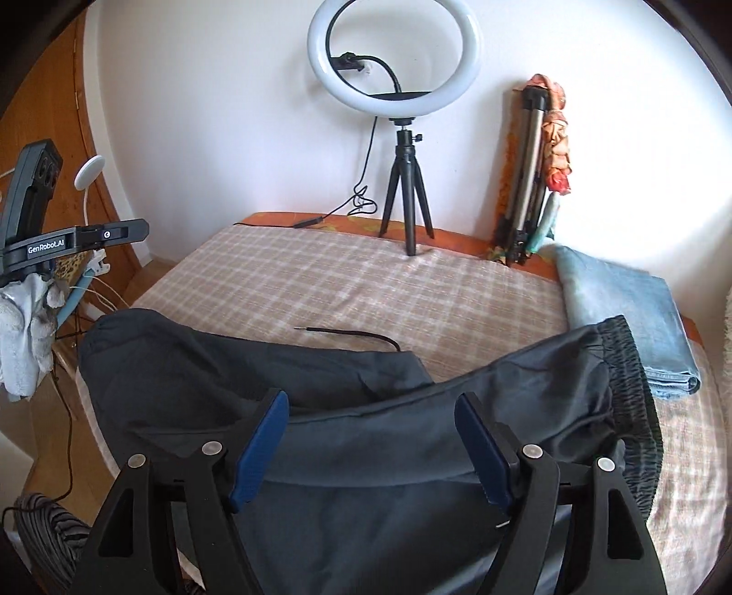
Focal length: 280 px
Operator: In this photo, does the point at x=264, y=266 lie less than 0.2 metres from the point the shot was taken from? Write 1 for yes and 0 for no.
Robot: 0
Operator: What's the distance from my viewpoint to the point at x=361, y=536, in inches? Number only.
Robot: 6.9
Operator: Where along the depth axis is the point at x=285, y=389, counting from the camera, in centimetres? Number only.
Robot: 28.2
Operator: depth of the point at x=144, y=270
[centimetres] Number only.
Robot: 132.4
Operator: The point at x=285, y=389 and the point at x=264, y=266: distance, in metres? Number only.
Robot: 0.275
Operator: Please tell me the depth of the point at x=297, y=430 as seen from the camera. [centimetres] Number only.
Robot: 24.9
